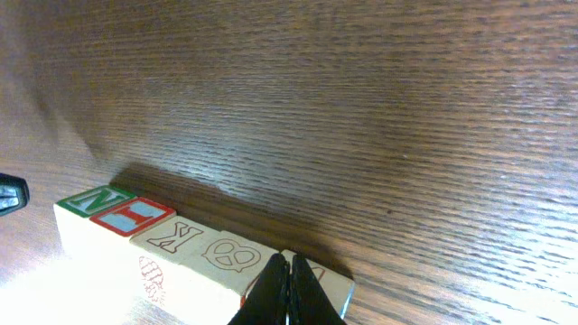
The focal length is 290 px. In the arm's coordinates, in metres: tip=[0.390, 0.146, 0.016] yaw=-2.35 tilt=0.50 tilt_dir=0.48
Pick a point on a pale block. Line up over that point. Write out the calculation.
Pale block: pixel (338, 285)
Where the gripper would land: (314, 234)
Offset right in the picture ≈ 0.012 m
Offset up in the picture ≈ -0.016 m
Picture right, in the arm's axes = (cos(yaw), sin(yaw)) = (cos(-2.35), sin(-2.35)) = (-0.703, -0.711)
Picture up, in the arm's axes = (-sin(yaw), cos(yaw)) = (0.711, -0.703)
Move = offset right · picture right + offset up · picture up = 0.012 · (-0.703, -0.711) + (-0.016) · (0.711, -0.703) = (-0.020, 0.003) m
New position = tip + move = (0.390, 0.146) + (-0.020, 0.003) = (0.370, 0.149) m
Length of the move = √((-0.020)² + 0.003²) = 0.02022 m
Already lined up (within 0.02 m)? 0.02022 ≥ 0.02, so no
